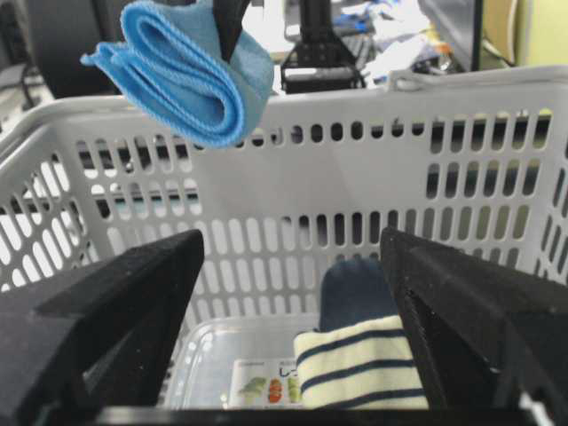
Measured from the camera, is the spot at [501, 304] farther than the spot at [285, 123]? -> no
Estimate the distance that separates the shopping basket at [354, 106] and the spot at [465, 86]. Answer in inches. -> 2.9 inches
Please compute the straight-line distance between the spot at [285, 123] and the spot at [393, 169]. Answer in inches. -> 3.2 inches
